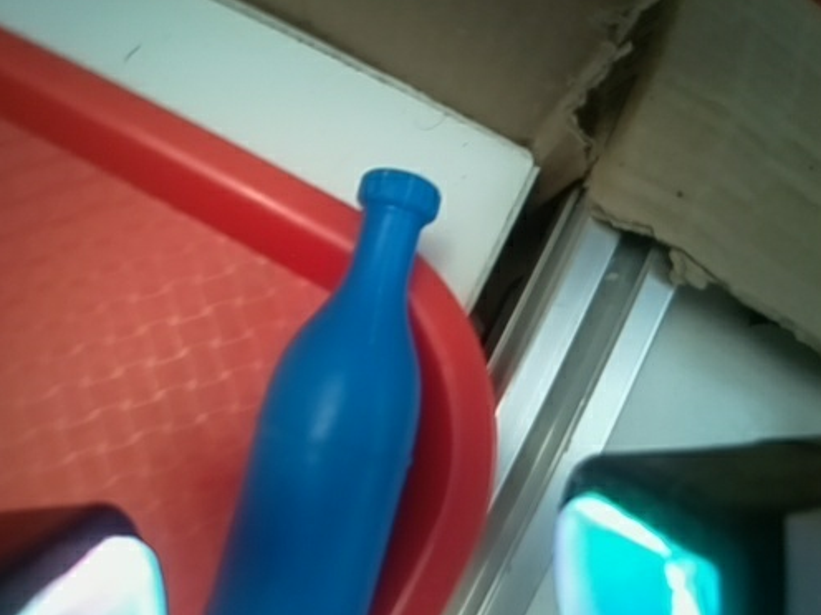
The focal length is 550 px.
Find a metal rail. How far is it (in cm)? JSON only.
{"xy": [560, 437], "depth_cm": 13.0}
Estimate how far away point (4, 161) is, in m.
0.134
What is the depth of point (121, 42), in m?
0.145
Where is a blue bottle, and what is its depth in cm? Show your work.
Position in the image: (328, 471)
Opposite edges: (256, 429), (408, 469)
Size in the image = √((408 - 256)² + (469 - 429)²) = 157 px
Actual size ≈ 3.1 cm
Distance = focal length × actual size / size in the image = 550 × 3.1 / 157 = 10.9 cm
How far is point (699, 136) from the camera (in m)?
0.137
